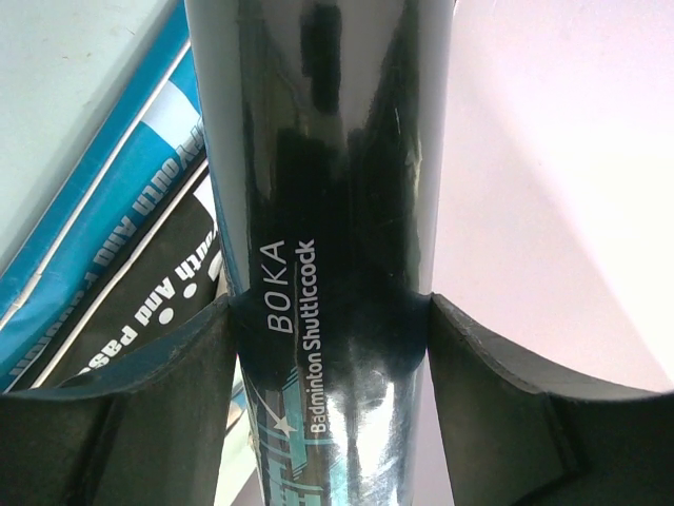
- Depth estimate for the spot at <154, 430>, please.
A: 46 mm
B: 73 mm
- B: 73 mm
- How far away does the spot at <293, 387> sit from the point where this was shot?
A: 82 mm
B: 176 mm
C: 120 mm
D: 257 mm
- C: 120 mm
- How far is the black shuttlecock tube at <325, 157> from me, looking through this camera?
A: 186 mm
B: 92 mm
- B: 92 mm
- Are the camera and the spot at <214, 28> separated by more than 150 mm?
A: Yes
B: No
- B: No
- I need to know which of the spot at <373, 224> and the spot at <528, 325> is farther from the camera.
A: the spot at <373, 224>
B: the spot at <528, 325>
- B: the spot at <528, 325>
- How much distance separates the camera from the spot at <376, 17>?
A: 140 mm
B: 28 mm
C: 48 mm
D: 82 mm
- D: 82 mm
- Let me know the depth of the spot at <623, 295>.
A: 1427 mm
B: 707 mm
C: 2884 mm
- B: 707 mm
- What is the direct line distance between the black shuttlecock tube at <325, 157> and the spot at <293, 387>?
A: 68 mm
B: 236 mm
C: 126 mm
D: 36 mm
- A: 68 mm
